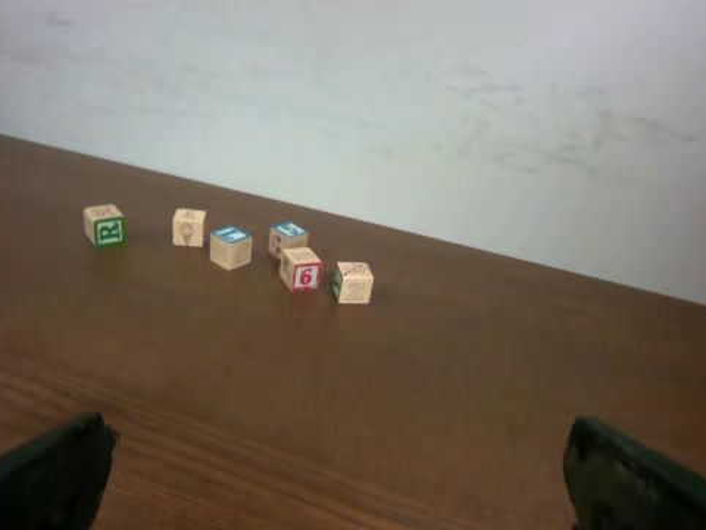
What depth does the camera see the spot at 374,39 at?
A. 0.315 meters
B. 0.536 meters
B.
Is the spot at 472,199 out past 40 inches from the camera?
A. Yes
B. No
B.
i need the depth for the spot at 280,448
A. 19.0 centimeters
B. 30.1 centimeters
B.
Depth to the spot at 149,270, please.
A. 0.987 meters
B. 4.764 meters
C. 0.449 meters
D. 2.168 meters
C.
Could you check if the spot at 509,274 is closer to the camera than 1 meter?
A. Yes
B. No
A.
